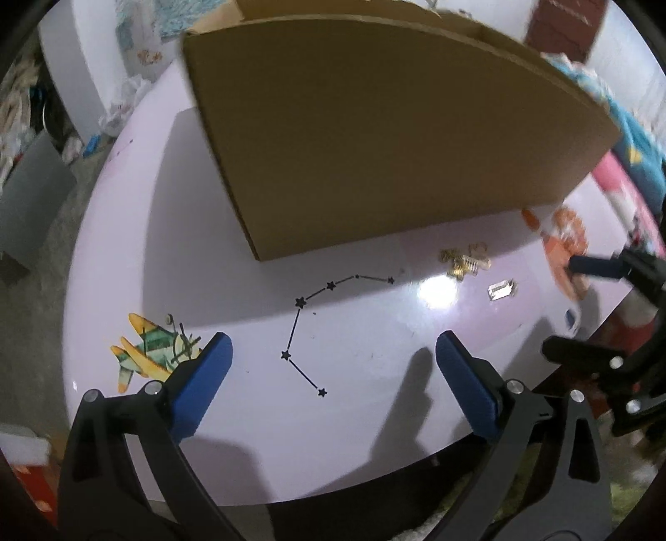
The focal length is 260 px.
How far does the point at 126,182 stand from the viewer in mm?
155

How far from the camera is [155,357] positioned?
105 mm

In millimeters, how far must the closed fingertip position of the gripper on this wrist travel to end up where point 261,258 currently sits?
54

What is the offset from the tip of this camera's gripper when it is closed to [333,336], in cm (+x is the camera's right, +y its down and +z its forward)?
(0.0, 0.0, -1.1)

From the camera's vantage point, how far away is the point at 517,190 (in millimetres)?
135

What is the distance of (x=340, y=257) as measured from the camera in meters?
0.138

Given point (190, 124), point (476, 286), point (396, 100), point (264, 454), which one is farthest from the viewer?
point (190, 124)

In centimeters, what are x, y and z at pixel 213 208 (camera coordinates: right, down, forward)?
(-7.7, -3.6, 14.7)

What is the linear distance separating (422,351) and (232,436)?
4.06 inches

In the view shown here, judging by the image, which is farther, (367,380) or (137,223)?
(137,223)

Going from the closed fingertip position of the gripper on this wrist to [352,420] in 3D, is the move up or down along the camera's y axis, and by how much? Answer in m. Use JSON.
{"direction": "down", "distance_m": 0.038}

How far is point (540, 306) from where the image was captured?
133 mm

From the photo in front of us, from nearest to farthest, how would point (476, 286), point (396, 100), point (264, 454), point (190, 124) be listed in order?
point (396, 100)
point (264, 454)
point (476, 286)
point (190, 124)

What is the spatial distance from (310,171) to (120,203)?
0.175 meters

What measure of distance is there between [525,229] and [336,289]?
0.521 ft

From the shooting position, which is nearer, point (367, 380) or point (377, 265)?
point (367, 380)

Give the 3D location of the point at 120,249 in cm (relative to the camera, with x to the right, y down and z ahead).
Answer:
(-14.7, -1.1, 13.0)

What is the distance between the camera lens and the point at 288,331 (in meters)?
0.119

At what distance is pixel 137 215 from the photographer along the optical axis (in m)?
0.141

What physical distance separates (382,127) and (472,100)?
0.034 meters

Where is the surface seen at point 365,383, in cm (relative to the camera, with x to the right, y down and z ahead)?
(1.4, 5.6, 11.1)

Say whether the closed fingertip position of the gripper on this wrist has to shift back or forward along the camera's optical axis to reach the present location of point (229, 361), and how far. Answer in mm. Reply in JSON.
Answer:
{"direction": "back", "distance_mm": 26}

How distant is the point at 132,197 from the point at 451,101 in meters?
0.214

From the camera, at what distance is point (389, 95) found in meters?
0.060

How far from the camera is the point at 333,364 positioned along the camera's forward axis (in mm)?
114

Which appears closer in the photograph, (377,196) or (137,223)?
(377,196)

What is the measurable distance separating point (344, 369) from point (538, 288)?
146 mm
